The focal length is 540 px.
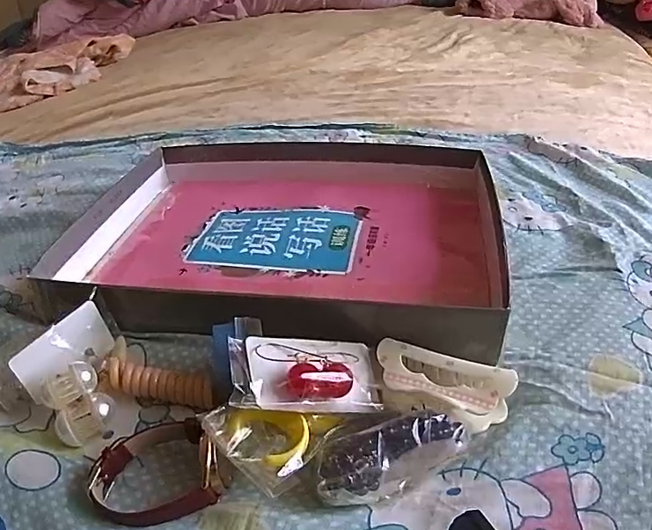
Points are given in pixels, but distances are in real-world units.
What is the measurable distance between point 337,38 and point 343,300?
38.37 inches

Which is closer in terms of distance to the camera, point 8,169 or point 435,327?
point 435,327

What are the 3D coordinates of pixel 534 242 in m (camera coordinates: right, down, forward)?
(0.160, -0.022, 0.394)

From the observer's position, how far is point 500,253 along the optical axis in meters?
0.326

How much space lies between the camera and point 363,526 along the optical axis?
0.717 feet

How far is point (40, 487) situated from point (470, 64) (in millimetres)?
877

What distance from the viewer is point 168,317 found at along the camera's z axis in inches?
12.19

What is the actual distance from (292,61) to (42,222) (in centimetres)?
61.8

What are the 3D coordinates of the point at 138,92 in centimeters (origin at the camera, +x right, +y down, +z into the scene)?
(-30.0, -30.0, 84.3)

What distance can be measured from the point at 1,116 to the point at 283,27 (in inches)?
27.61

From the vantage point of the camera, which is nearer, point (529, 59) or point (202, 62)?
point (529, 59)

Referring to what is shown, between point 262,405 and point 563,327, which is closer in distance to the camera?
point 262,405

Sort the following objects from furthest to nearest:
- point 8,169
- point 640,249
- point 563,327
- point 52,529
point 8,169, point 640,249, point 563,327, point 52,529

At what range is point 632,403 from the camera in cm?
26.0

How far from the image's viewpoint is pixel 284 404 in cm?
23.8

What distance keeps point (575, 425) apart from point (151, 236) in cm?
33.8

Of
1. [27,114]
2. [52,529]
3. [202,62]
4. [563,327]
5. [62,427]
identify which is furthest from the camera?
[202,62]

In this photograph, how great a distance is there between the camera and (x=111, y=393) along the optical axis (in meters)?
0.291

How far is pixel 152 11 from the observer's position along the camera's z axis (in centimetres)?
145.7

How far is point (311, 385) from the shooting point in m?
0.243

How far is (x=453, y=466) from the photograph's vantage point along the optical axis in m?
0.245

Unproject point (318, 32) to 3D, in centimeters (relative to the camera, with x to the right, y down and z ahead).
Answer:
(0.3, -54.2, 117.7)

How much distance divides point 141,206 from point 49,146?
0.305m
